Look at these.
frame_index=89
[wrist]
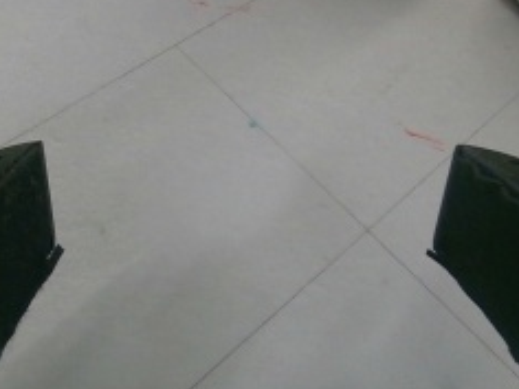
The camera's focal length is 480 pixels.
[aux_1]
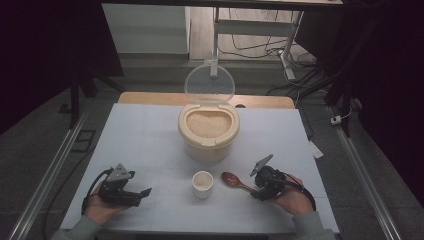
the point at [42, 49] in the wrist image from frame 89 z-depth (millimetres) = 162
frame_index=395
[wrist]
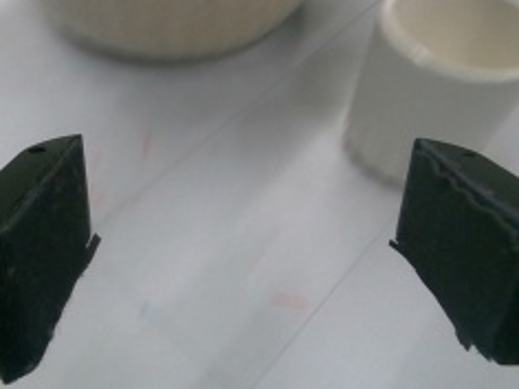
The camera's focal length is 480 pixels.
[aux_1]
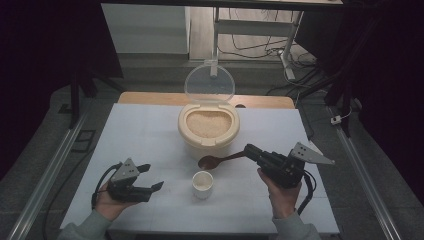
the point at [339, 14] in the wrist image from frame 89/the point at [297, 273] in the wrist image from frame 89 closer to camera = point at [297, 273] in the wrist image from frame 89
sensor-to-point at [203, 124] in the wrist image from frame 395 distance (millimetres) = 243
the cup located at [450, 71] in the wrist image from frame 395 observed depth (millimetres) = 174
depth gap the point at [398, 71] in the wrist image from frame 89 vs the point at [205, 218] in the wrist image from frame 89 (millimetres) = 39
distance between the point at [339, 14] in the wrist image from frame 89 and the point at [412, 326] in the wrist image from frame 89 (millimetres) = 120
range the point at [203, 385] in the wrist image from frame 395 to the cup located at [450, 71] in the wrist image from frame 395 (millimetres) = 141
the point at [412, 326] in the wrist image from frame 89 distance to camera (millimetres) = 136
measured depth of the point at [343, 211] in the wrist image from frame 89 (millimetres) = 150
